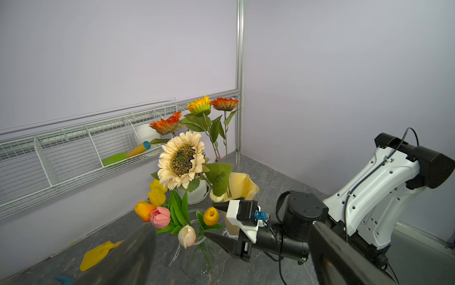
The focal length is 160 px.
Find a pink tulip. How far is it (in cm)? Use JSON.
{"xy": [160, 215], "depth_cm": 31.8}
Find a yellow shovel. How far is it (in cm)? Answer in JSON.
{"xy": [93, 256], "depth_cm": 53.1}
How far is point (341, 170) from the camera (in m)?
0.745
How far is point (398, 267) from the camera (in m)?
0.510
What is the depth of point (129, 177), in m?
0.703
